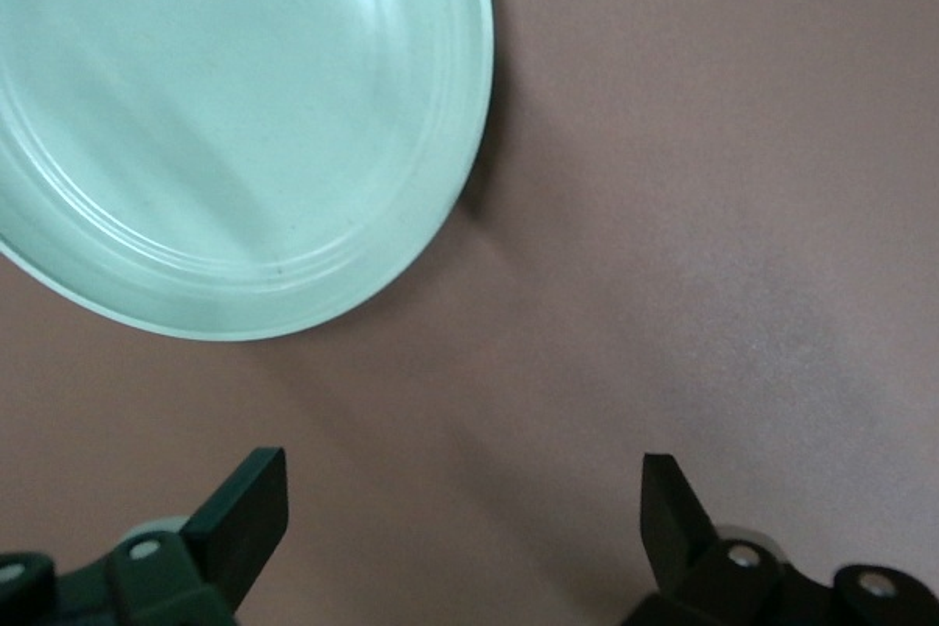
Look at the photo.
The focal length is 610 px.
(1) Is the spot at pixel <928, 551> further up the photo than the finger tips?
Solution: No.
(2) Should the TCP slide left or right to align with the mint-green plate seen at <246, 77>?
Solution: Left for the mint-green plate seen at <246, 77>.
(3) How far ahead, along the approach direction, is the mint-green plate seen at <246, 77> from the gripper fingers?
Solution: 5.2 cm forward.
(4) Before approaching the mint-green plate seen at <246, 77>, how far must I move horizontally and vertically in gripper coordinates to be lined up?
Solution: Move 7.8 cm left and 12.0 cm up.
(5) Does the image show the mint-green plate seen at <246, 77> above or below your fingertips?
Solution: In the image, the mint-green plate seen at <246, 77> is above the fingertips.
